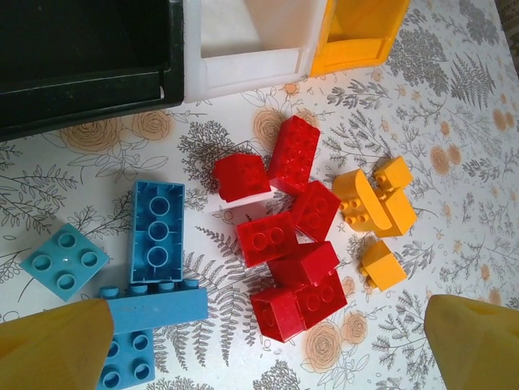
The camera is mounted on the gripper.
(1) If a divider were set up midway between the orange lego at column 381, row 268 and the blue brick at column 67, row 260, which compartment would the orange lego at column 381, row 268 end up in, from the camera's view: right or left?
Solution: right
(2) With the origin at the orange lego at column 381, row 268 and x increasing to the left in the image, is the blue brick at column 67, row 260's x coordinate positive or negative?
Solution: positive
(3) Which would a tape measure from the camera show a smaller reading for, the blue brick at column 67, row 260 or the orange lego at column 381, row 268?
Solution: the blue brick
